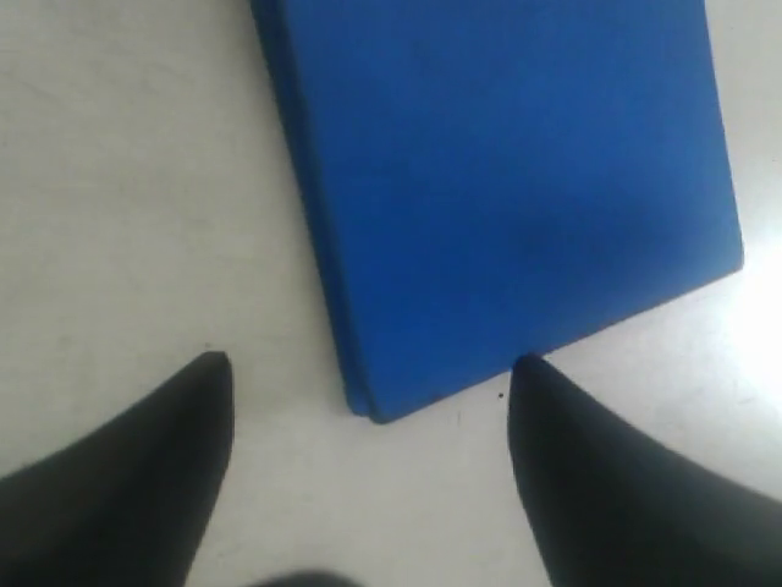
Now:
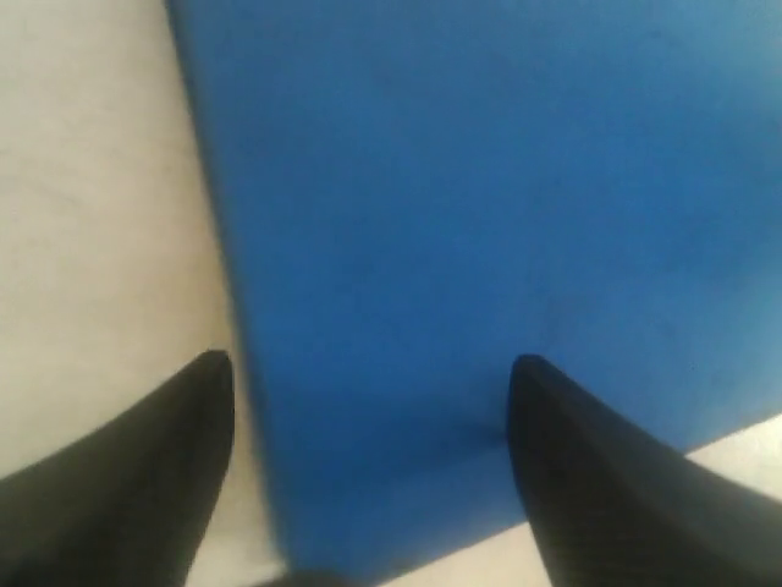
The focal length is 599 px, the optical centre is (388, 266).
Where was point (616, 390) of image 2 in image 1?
[532, 324]
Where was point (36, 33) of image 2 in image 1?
out of view
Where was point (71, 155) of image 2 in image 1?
[63, 68]
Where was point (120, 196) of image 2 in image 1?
[104, 109]
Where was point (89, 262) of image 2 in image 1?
[74, 164]
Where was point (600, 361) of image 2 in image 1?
[520, 297]
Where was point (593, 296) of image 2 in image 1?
[519, 242]
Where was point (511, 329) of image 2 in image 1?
[445, 262]
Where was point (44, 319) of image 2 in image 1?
[31, 209]
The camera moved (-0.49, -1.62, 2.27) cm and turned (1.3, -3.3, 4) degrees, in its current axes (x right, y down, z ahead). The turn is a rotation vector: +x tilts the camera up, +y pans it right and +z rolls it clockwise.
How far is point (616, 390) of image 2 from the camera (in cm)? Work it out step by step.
In image 1: (532, 324)
Lens distortion: small
With the camera's turn undone = (532, 324) rotated by (-1.3, 3.3, -4) degrees = (574, 327)
Disparity in y = 327 − 390 = -63 px
Pixels from centre = 327 − 266 = 61 px
Depth = (focal length × move down − pixels from centre × move ahead) / disparity = (599 × (-1.62) − 61 × 2.27) / (-63) = (-970.38 − 138.47) / (-63) = -1108.85 / (-63) = 17.6 cm
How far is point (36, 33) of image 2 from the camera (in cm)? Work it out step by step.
In image 1: out of view, so can't triangulate
Depth ≈ 13.8 cm
